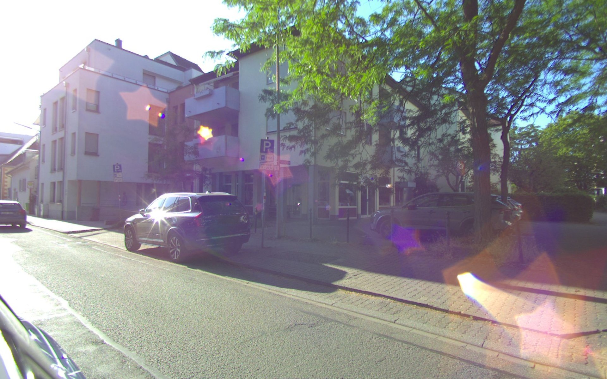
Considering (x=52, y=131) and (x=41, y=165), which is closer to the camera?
(x=52, y=131)

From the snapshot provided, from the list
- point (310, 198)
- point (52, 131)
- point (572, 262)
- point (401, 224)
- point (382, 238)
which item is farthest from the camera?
point (52, 131)

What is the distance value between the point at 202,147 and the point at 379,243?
13024mm

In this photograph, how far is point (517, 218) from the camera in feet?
22.0

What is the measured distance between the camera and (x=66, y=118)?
22478 millimetres

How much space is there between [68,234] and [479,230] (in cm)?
1689

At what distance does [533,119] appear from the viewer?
15.5 metres

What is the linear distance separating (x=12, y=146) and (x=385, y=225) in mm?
88882

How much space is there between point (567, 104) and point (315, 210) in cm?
1353

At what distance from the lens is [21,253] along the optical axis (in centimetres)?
919

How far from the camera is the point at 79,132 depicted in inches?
829

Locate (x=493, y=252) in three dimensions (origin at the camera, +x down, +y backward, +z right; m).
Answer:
(1.50, -7.54, 4.67)

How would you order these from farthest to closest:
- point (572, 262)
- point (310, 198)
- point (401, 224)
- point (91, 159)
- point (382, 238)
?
point (91, 159) > point (310, 198) > point (382, 238) > point (401, 224) > point (572, 262)

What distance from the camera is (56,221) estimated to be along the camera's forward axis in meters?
22.4

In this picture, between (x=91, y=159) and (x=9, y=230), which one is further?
(x=91, y=159)

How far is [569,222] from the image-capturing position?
18.9 m

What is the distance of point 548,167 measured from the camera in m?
22.3

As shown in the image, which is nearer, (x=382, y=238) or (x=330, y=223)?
(x=382, y=238)

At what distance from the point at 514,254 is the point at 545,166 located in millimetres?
20087

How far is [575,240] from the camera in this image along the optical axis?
11.0 m

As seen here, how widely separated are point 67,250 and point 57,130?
18.8 meters

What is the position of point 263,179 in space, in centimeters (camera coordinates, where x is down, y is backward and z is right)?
(-47, -1745, -195)

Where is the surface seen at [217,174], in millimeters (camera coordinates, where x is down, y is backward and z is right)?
(-864, -19949, -5132)
